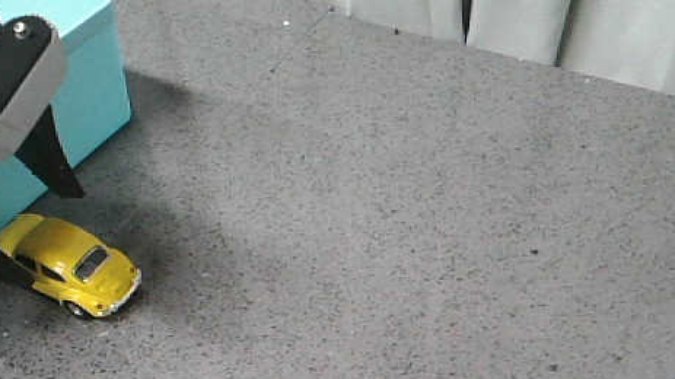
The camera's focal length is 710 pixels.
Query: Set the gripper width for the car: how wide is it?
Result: 4.7 cm
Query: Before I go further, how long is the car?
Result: 9.5 cm
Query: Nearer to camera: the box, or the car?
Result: The car
